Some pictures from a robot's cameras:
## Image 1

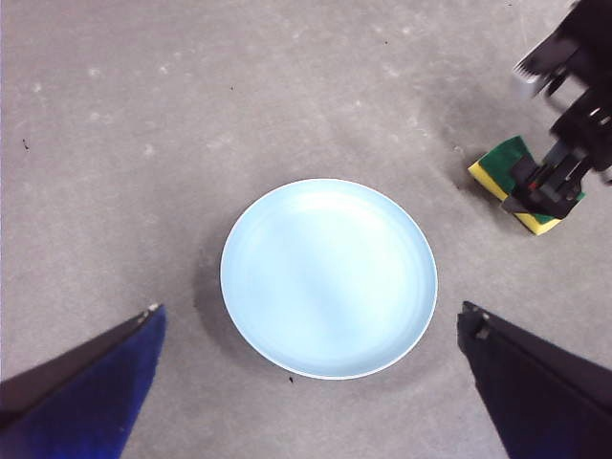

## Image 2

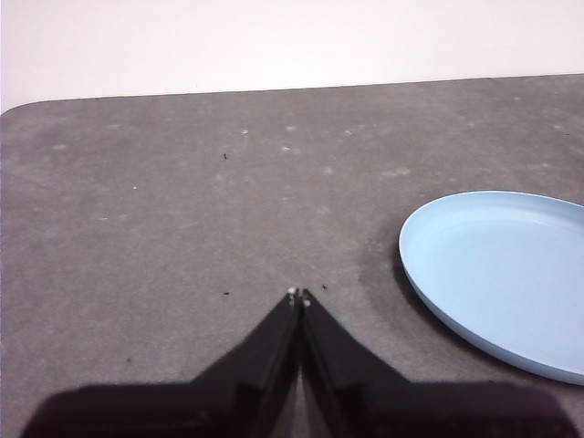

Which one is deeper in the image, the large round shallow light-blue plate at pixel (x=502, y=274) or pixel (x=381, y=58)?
Pixel (x=381, y=58).
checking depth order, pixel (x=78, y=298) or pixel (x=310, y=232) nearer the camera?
Pixel (x=78, y=298).
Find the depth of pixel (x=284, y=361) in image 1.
Roughly 366 mm.
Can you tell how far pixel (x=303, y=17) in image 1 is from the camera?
Roughly 619 mm.
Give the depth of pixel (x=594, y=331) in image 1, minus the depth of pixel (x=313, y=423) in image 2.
322 mm.
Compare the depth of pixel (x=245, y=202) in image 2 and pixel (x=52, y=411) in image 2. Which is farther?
Pixel (x=245, y=202) in image 2.
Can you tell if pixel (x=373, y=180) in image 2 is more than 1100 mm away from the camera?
No.
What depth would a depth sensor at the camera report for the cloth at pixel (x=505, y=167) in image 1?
Roughly 470 mm.
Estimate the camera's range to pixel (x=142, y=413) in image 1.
Roughly 75 mm.
